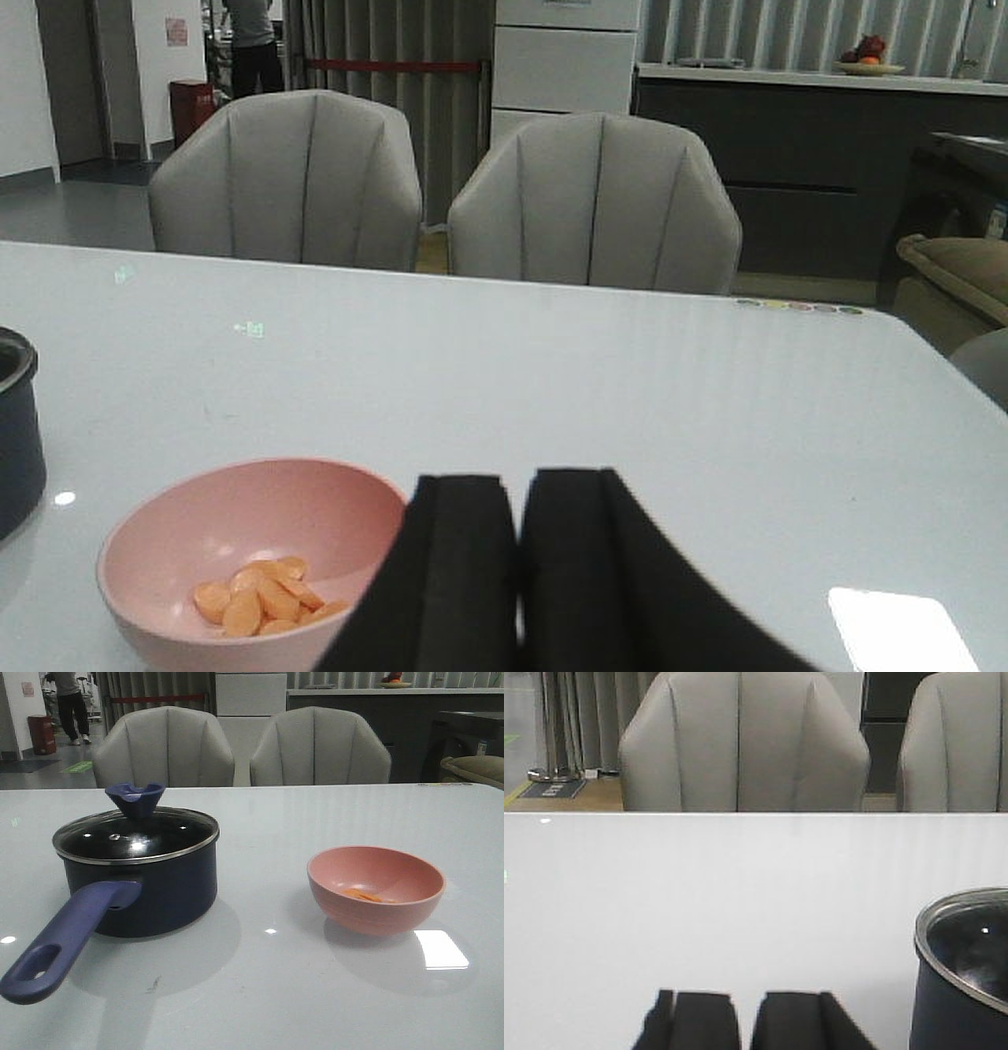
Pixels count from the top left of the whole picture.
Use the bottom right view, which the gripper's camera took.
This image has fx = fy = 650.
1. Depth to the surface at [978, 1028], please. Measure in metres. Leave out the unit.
0.318
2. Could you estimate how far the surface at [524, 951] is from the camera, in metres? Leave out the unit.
0.522
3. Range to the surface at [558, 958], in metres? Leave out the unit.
0.514
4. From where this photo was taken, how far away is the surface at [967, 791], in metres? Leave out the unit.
1.343
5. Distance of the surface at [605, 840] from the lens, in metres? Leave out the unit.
0.769
